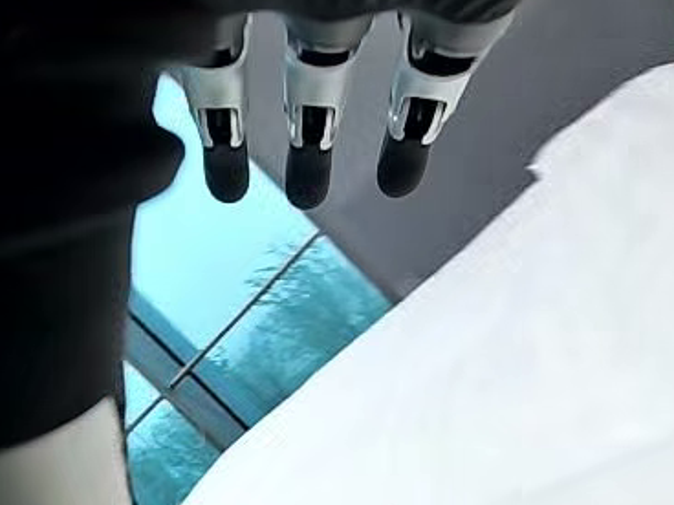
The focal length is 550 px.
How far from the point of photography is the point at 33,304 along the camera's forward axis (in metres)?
0.053

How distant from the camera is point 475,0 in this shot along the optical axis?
3.14 inches

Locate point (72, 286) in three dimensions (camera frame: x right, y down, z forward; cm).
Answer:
(-2.8, 0.3, 5.6)

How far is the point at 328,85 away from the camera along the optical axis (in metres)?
0.170

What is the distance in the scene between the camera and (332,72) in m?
0.167

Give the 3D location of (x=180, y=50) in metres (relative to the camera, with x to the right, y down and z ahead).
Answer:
(-0.016, -0.020, 0.057)

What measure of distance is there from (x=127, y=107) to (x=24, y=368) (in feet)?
0.096

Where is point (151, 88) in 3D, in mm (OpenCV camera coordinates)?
(-19, -17, 58)

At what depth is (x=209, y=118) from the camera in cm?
15.8

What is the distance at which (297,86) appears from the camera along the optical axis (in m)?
0.173

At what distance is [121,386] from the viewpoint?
0.227 ft

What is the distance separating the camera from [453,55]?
0.138 meters

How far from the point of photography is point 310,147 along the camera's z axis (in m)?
0.187
